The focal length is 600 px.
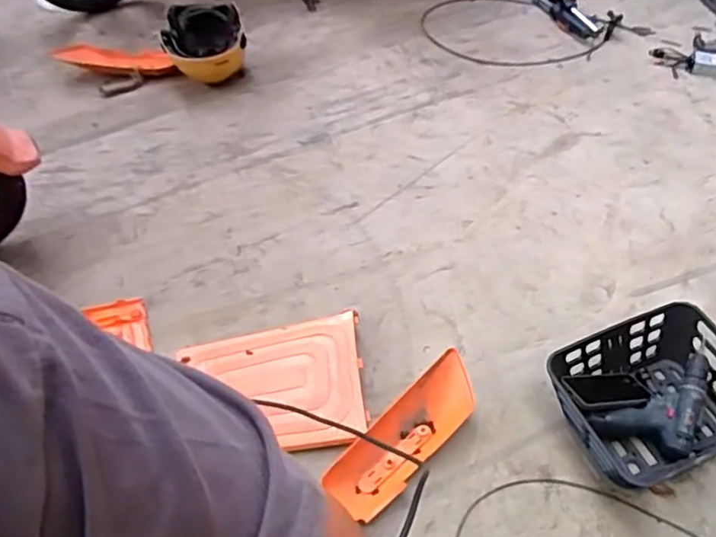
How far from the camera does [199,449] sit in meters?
0.261

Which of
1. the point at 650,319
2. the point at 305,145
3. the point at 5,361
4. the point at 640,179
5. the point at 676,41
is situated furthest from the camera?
the point at 676,41

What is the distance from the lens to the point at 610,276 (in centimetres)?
115.5

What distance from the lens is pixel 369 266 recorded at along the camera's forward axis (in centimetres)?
123.4

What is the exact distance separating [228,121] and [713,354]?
3.989 ft

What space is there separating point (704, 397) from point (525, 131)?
2.696ft

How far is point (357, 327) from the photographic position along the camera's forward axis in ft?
3.688

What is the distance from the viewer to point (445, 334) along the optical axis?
1.099 metres

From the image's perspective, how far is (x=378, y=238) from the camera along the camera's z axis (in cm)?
128.1

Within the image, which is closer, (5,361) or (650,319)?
(5,361)

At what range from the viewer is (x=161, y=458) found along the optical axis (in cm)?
24.0

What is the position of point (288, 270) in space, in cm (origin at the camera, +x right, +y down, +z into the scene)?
(-13.3, 0.9, 124.8)

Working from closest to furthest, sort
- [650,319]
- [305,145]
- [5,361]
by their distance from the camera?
[5,361]
[650,319]
[305,145]

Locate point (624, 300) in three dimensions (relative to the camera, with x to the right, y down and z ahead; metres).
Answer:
(0.518, 0.061, 1.108)

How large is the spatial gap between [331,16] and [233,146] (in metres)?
0.694

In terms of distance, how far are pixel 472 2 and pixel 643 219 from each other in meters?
1.032

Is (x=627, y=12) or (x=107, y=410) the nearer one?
(x=107, y=410)

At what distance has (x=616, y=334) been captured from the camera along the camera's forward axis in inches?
37.73

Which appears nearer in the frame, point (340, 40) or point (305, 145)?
point (305, 145)

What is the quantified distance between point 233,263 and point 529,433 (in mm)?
679

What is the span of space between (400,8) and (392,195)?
0.885 metres

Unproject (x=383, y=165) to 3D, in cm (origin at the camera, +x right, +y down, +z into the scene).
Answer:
(6.7, -23.5, 144.4)

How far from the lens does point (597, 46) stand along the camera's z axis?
173.3 cm
